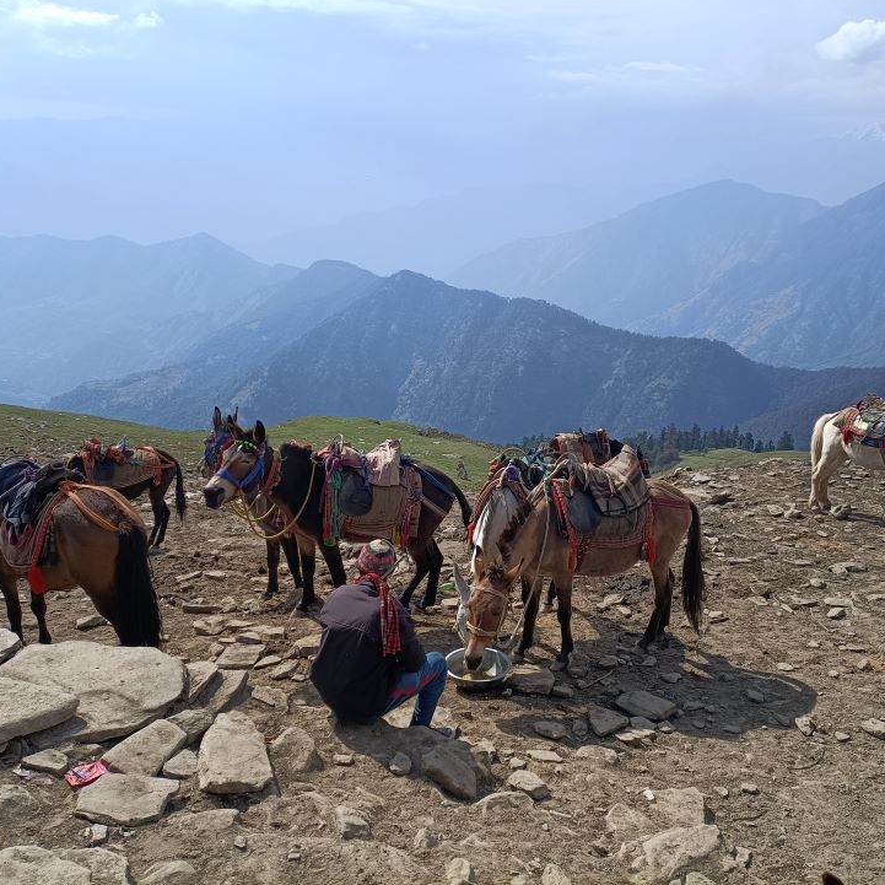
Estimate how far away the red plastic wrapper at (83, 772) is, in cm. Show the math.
Endpoints: (65, 782), (105, 764)
Physical size ~ 32.2 cm
Apparent size = sqrt((105 - 65)**2 + (782 - 764)**2) = 44 px
Focal length ~ 700 px
Depth = focal length * physical size / apparent size = 700 * 32.2 / 44 = 512.3 cm
